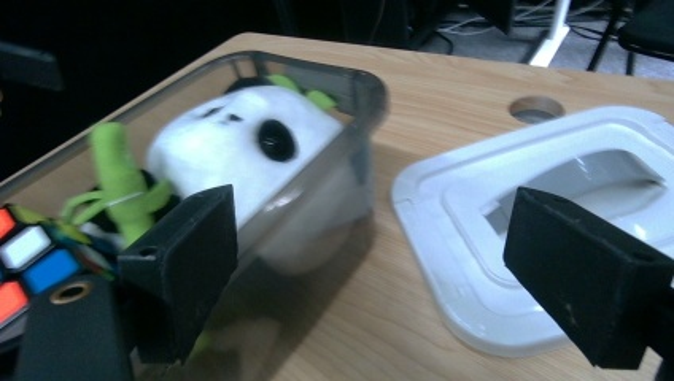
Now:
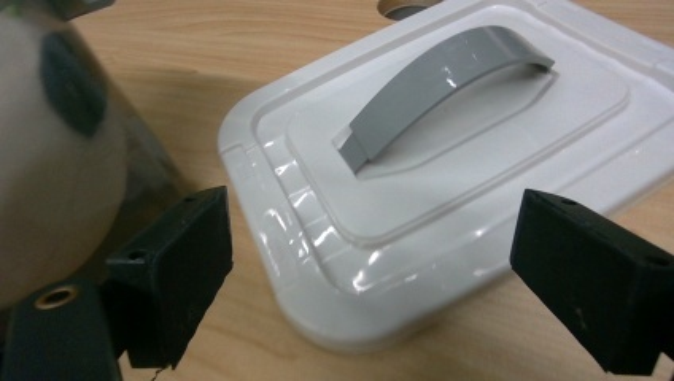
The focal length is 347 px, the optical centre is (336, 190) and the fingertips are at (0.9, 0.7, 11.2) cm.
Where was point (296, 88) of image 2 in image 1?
[450, 164]
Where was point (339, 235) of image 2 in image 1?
[486, 276]
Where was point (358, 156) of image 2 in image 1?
[501, 222]
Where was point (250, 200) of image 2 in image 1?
[418, 240]
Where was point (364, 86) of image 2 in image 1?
[504, 172]
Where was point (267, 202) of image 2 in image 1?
[431, 244]
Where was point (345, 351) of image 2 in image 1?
[490, 352]
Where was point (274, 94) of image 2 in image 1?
[432, 166]
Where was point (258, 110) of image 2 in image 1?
[420, 176]
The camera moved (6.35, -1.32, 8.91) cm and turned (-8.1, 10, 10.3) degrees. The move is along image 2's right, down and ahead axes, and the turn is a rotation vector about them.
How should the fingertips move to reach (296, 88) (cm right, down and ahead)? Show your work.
Match in image 1: (450, 164)
Lens distortion: small
Without the rotation = (450, 164) rotated by (8.1, -10, -10.3) degrees = (377, 101)
Disparity in x = 377 − 296 = 81 px
Pixels from centre = 377 − 336 = 41 px
Depth = (focal length × move right − pixels from centre × move ahead) ÷ disparity = (347 × 6.35 − 41 × 8.91) ÷ 81 = (2203.45 − 365.31) ÷ 81 = 1838.14 ÷ 81 = 22.7 cm
Right of the camera = (x − centre x) × depth ÷ focal length = (296 − 336) × 22.7 ÷ 347 = -2.6 cm
Down from the camera = (y − centre y) × depth ÷ focal length = (88 − 190) × 22.7 ÷ 347 = -6.7 cm
Offset = (right, down, depth) − fingertips = (-2.6, -6.7, 22.7) − (0.9, 0.7, 11.2) = (-3.5, -7.4, 11.5) cm
Would closing now pinch that exact spot? no
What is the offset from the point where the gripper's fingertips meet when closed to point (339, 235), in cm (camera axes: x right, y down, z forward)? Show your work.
Match in image 1: (486, 276)
Lens distortion: small
Without the rotation = (486, 276) rotated by (8.1, -10, -10.3) degrees = (424, 201)
Disparity in x = 424 − 339 = 85 px
Pixels from centre = 424 − 336 = 88 px
Depth = (focal length × move right − pixels from centre × move ahead) ÷ disparity = (347 × 6.35 − 88 × 8.91) ÷ 85 = (2203.45 − 784.08) ÷ 85 = 1419.37 ÷ 85 = 16.7 cm
Right of the camera = (x − centre x) × depth ÷ focal length = (339 − 336) × 16.7 ÷ 347 = 0.1 cm
Down from the camera = (y − centre y) × depth ÷ focal length = (235 − 190) × 16.7 ÷ 347 = 2.2 cm
Offset = (right, down, depth) − fingertips = (0.1, 2.2, 16.7) − (0.9, 0.7, 11.2) = (-0.8, 1.5, 5.5) cm
Would closing now pinch that exact spot? no
